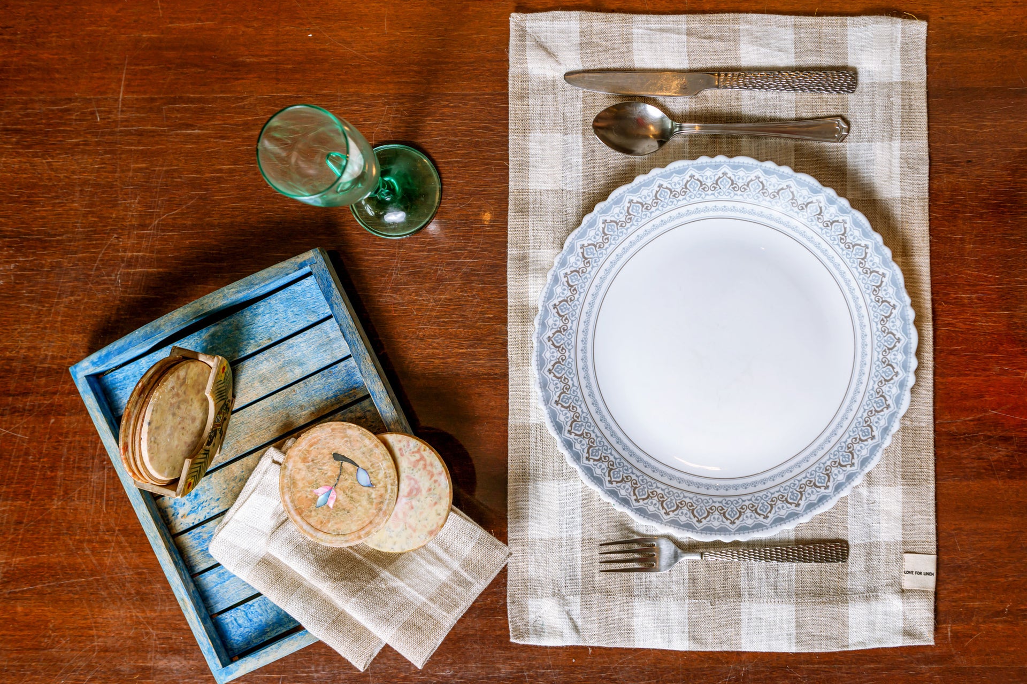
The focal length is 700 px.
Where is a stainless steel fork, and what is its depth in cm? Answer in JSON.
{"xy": [673, 555], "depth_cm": 52.4}
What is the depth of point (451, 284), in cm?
53.9
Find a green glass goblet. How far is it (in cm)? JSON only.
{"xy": [347, 170], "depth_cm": 44.7}
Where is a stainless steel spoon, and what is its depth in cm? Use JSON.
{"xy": [659, 127], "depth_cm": 52.2}
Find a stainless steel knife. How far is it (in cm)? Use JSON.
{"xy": [710, 81], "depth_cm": 52.1}
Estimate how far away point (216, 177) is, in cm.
54.5
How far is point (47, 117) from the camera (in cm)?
54.8
